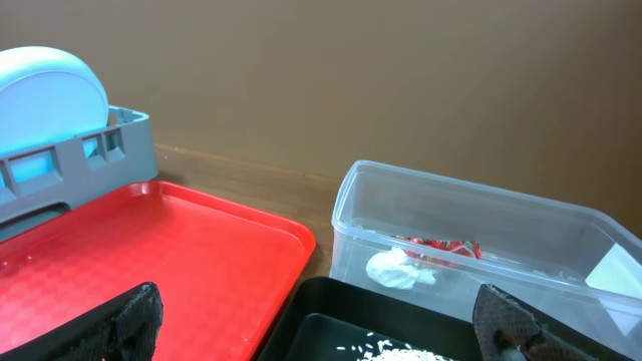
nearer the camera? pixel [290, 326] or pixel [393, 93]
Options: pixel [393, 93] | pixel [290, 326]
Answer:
pixel [290, 326]
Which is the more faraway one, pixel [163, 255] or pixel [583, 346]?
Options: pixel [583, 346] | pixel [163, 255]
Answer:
pixel [163, 255]
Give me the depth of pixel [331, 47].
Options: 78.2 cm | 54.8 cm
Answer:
54.8 cm
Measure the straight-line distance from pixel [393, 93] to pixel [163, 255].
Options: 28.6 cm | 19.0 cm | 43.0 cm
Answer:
43.0 cm
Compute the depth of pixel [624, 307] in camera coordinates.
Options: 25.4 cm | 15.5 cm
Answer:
25.4 cm
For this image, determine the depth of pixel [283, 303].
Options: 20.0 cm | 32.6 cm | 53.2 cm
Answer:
32.6 cm
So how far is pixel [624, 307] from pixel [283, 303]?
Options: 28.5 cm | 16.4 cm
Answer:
28.5 cm
